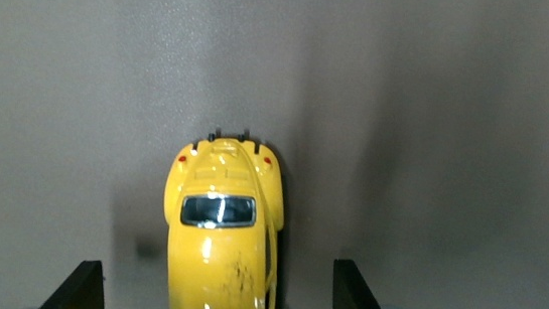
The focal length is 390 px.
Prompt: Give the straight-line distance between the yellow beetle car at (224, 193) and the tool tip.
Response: 49mm.

